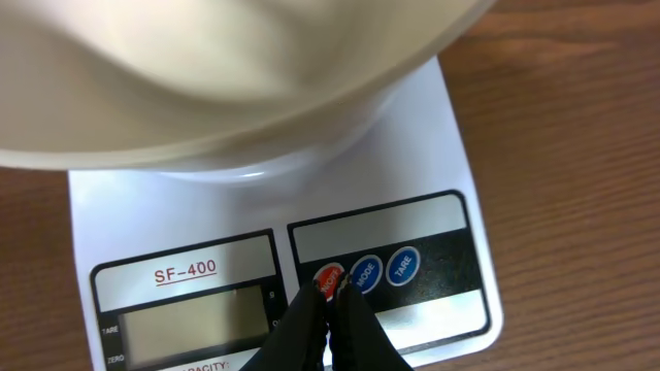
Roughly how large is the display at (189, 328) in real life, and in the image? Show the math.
Actual size ~ 5.1 cm
Edge pixels: (124, 341), (265, 314)
Apparent size = sqrt((265 - 124)**2 + (341 - 314)**2) = 144 px
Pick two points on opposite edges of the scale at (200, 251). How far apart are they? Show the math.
Actual size ~ 15.0 cm
Edge pixels: (81, 302), (476, 200)
Apparent size = sqrt((476 - 81)**2 + (302 - 200)**2) = 408 px
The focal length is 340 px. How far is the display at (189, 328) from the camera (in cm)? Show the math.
Depth = focal length * actual size / apparent size = 340 * 5.1 / 144 = 12.0 cm
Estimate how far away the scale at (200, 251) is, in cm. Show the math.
Depth = focal length * actual size / apparent size = 340 * 15.0 / 408 = 12.5 cm
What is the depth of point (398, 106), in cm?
13.0
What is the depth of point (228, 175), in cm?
12.4
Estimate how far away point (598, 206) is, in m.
0.148
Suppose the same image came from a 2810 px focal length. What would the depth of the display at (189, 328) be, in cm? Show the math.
Depth = focal length * actual size / apparent size = 2810 * 5.1 / 144 = 99.5 cm
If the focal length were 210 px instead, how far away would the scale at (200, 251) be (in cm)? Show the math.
Depth = focal length * actual size / apparent size = 210 * 15.0 / 408 = 7.7 cm
